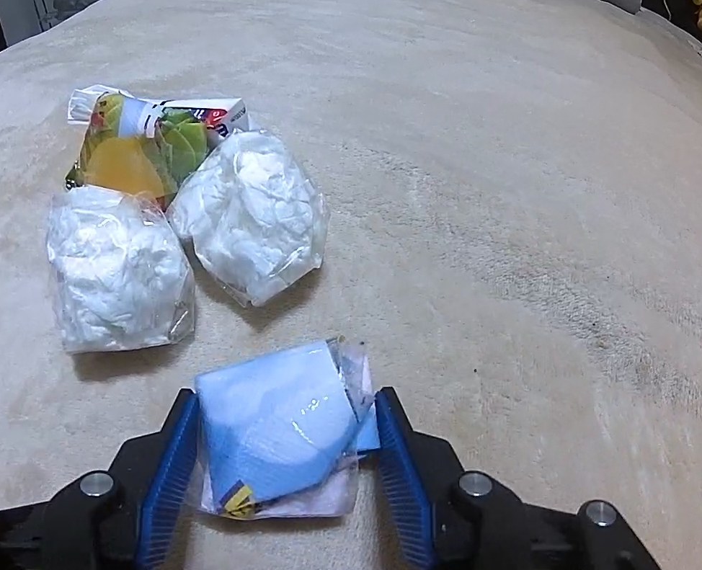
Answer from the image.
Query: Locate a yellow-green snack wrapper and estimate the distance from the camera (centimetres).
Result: (137, 140), 13.5cm
